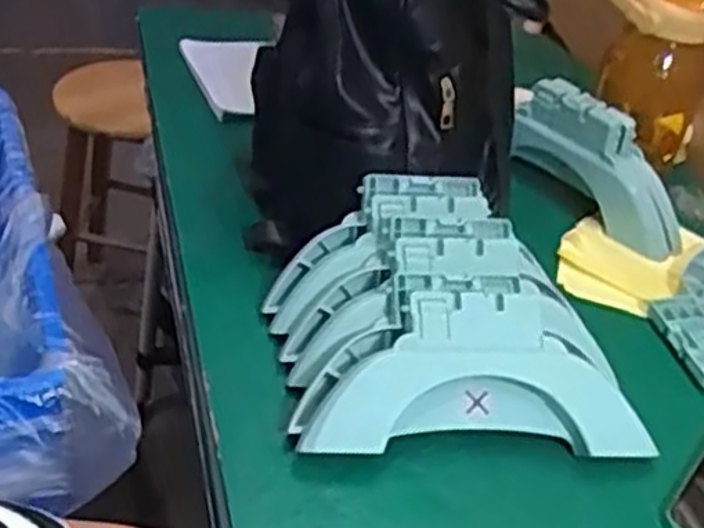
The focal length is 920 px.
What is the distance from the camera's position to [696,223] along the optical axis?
0.999m

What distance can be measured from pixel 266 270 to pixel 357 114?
0.515 feet

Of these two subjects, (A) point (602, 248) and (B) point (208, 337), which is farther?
(A) point (602, 248)

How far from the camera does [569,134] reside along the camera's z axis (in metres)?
0.940

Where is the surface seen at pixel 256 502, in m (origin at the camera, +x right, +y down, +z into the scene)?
(-0.066, 0.162, 0.626)

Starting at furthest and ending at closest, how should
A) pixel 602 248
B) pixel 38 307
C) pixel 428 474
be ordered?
1. pixel 602 248
2. pixel 38 307
3. pixel 428 474

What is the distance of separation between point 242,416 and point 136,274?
125.6cm

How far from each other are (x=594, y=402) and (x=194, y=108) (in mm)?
555

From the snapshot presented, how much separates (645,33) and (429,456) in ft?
1.649

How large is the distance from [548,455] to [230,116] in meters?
0.526

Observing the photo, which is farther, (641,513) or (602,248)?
(602,248)

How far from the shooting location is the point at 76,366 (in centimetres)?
70.7

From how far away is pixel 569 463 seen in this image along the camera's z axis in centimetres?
68.0

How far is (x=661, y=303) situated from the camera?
83.7 centimetres

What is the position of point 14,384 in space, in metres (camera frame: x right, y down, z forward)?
(-0.255, 0.092, 0.671)

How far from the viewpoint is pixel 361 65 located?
0.770 m

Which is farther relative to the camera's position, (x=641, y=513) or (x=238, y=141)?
(x=238, y=141)

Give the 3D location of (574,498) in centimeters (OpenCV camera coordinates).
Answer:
(15.0, 16.0, 66.2)

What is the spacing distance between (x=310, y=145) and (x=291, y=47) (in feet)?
0.286

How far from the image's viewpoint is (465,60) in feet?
2.553

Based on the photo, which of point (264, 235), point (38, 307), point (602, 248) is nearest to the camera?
point (38, 307)

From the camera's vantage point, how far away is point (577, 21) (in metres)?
1.375
